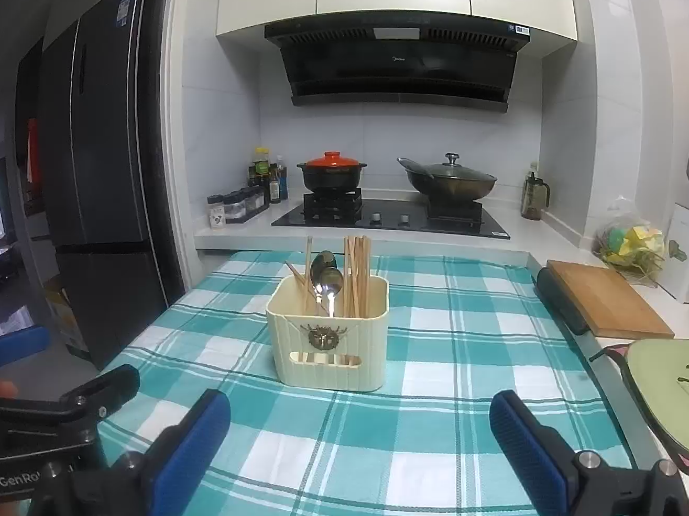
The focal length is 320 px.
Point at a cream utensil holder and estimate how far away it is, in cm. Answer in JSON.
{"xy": [318, 351], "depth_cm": 41.2}
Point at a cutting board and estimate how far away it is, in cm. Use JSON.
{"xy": [613, 309], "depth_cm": 47.6}
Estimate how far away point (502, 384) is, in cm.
44.1
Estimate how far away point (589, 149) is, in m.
0.729
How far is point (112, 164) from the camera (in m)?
0.802
